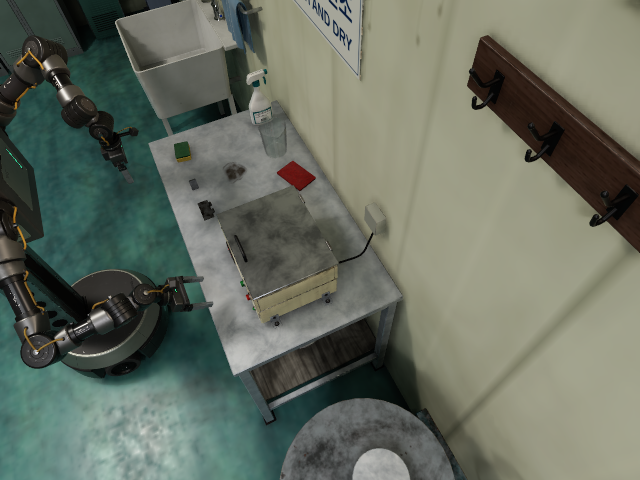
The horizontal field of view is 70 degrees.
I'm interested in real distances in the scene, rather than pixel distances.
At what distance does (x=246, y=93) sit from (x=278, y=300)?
1.908 meters

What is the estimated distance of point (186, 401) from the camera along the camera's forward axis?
227.5 centimetres

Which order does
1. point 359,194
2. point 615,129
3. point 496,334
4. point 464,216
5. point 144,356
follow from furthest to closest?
1. point 144,356
2. point 359,194
3. point 496,334
4. point 464,216
5. point 615,129

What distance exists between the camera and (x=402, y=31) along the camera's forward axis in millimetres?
1015

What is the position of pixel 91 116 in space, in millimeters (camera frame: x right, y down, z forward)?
(-715, -386, 1432)

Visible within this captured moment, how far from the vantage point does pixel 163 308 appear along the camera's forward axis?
7.890 ft

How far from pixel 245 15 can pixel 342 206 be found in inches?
37.31

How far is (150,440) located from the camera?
7.153 feet

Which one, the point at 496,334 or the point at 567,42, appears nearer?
the point at 567,42

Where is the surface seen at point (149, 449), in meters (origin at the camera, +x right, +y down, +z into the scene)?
(-0.804, 0.988, 2.158)

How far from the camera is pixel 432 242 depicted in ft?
4.207

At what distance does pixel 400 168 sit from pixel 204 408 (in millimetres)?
1619

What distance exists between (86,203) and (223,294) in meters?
1.815

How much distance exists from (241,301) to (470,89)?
112.7 cm

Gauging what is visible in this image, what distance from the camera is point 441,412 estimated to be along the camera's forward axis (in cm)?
178.7

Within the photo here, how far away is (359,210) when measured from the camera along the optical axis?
1.770 metres

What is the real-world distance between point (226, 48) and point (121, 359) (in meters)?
1.693

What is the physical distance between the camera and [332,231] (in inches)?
72.38

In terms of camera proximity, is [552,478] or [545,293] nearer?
[545,293]

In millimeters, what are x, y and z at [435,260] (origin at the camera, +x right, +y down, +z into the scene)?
(330, 59, 1309)

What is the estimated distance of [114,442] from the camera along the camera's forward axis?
2181mm

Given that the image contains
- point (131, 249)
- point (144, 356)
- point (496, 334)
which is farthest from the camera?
point (131, 249)

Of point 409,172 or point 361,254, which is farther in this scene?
point 361,254
